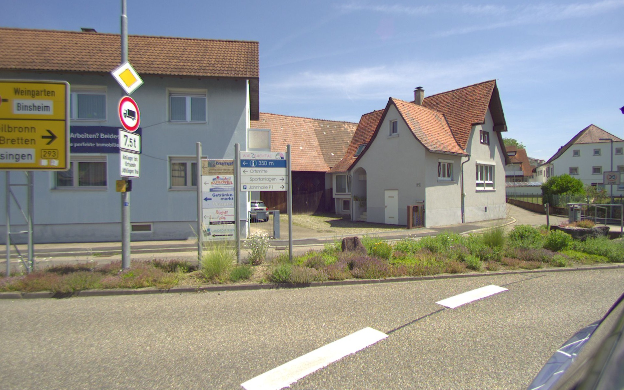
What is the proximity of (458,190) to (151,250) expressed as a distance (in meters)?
16.1

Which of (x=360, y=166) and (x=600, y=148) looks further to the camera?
(x=600, y=148)

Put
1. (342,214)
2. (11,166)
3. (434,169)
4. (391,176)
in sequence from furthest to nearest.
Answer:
(342,214) → (391,176) → (434,169) → (11,166)

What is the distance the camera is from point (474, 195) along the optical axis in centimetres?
2065

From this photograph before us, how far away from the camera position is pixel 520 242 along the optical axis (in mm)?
7288

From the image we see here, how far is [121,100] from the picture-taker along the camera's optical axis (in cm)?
553

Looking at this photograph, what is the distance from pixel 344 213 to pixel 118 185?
17.7 meters

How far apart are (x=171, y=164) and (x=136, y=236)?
302 centimetres

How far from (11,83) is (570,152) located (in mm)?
79927

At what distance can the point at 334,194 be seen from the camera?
1070 inches

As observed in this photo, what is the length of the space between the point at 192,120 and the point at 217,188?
811cm

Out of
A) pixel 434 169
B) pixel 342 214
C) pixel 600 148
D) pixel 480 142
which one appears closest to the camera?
pixel 434 169

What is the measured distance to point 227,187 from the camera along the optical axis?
20.3 feet

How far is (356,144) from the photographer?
2848 centimetres

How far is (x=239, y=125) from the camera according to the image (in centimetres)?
1318

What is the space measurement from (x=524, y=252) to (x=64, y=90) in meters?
9.48

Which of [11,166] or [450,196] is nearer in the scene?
[11,166]

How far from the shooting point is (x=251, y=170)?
6.29m

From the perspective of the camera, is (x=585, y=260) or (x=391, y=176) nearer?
(x=585, y=260)

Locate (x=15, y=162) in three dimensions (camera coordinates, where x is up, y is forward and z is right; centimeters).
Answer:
(47, 550, -498)

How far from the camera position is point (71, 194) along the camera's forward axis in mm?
12373

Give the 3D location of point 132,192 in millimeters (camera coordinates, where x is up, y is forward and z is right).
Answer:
(-31, 12652, -6887)

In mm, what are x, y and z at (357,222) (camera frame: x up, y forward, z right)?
(-1937, 20696, 3154)
